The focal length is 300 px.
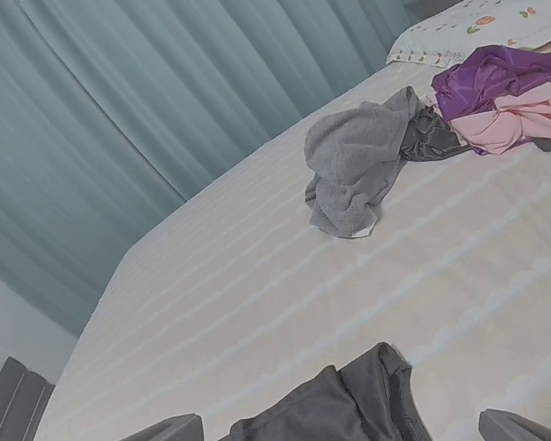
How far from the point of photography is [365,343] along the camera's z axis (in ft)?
0.895

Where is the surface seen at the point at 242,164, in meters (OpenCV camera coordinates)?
(-0.138, -0.229, 1.278)

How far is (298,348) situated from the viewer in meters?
0.323

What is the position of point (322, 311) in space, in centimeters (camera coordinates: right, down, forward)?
(5.3, 10.6, 34.4)

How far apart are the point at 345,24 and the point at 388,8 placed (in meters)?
0.244

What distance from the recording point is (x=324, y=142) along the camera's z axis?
18.85 inches

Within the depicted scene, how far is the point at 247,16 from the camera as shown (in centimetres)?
132.5

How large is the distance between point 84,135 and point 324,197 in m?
1.643

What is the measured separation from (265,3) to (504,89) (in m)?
1.321

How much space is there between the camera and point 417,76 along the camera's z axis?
2.647 ft

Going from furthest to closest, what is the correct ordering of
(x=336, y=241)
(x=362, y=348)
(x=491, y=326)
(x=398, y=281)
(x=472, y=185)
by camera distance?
(x=336, y=241) → (x=472, y=185) → (x=398, y=281) → (x=362, y=348) → (x=491, y=326)

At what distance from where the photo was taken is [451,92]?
1.314ft

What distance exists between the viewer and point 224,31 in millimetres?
1357

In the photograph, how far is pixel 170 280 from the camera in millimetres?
757

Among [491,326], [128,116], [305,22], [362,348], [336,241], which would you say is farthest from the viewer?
[128,116]

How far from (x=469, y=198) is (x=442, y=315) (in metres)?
0.169

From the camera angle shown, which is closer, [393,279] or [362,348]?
[362,348]

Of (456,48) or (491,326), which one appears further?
(456,48)

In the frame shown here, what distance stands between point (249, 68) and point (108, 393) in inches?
55.61

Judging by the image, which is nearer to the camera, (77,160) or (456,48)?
(456,48)

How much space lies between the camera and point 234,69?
1440 mm

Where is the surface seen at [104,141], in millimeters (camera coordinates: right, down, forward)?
(-929, -440, 1583)

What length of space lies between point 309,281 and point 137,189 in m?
1.571
